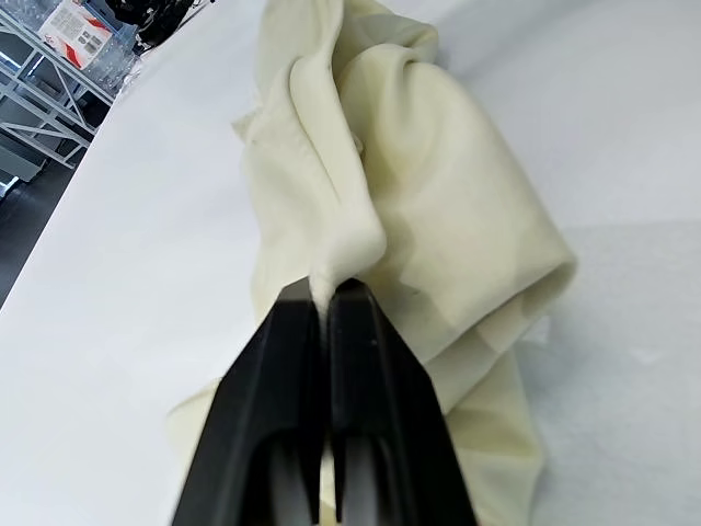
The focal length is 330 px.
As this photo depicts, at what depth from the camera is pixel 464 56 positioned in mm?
199

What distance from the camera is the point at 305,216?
0.115 m

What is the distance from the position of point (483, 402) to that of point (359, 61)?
0.129m

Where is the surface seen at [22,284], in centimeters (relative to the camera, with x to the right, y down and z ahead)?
(-46.0, 1.1, 46.4)

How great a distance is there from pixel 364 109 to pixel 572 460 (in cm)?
13.6

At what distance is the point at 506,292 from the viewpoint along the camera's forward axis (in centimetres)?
8.0

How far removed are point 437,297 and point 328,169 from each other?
0.178 ft

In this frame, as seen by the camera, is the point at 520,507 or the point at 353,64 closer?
the point at 520,507

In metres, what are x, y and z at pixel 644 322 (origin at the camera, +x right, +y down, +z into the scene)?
(0.091, 0.014, 0.102)

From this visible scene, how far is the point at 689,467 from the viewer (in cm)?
8.6

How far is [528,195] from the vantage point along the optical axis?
82 millimetres

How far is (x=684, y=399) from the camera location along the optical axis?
0.299 feet

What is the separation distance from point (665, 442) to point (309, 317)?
0.343 feet

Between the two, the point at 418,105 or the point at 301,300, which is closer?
the point at 301,300

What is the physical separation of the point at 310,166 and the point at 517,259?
72 millimetres

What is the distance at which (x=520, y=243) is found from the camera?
79mm

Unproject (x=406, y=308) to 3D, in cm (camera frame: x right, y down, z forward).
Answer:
(1.6, 0.9, 9.1)

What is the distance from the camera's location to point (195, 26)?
571mm

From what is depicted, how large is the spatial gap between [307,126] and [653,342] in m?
0.129

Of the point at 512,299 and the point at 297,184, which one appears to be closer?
the point at 512,299

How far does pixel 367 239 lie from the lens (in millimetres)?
83
